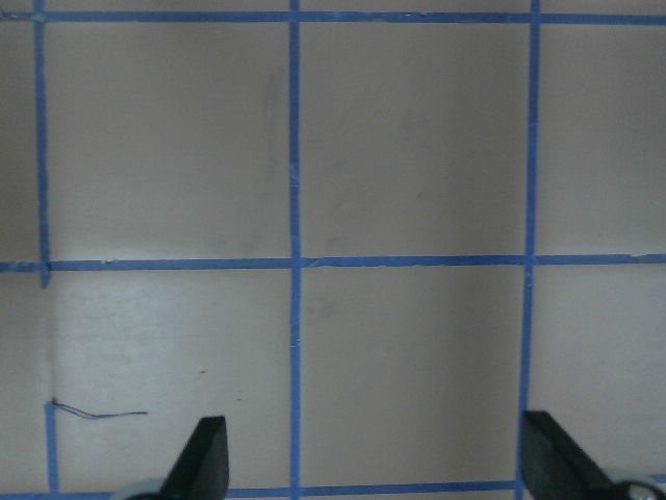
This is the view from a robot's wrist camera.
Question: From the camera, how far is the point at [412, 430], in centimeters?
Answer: Looks like 50.5 centimeters.

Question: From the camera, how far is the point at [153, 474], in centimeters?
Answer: Looks like 49.8 centimeters.

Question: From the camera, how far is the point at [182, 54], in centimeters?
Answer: Looks like 46.7 centimeters.

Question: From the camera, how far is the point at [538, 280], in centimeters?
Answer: Looks like 49.8 centimeters.

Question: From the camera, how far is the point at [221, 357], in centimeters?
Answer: Looks like 49.1 centimeters.

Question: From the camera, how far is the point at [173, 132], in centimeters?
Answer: Looks like 47.2 centimeters.

